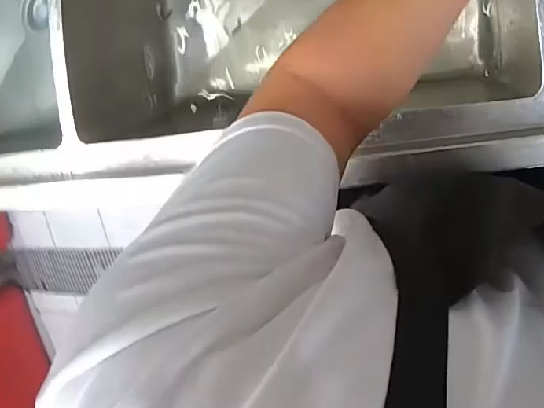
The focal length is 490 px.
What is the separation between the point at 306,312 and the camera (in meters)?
0.190

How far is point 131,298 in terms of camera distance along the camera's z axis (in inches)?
7.51

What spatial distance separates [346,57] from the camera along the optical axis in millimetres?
317

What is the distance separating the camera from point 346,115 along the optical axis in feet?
1.075

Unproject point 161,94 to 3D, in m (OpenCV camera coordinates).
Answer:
(-0.210, -0.189, 0.865)

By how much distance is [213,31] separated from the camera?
2.800 feet

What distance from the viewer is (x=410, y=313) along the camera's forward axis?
19.9 centimetres

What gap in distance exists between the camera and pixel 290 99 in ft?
1.064

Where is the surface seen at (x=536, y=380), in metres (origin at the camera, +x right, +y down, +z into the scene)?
(0.105, 0.081, 0.177)

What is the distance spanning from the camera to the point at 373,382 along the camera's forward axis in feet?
0.557

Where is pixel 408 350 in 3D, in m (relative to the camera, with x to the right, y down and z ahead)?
(0.051, 0.060, 0.184)

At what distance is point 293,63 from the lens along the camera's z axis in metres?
0.327
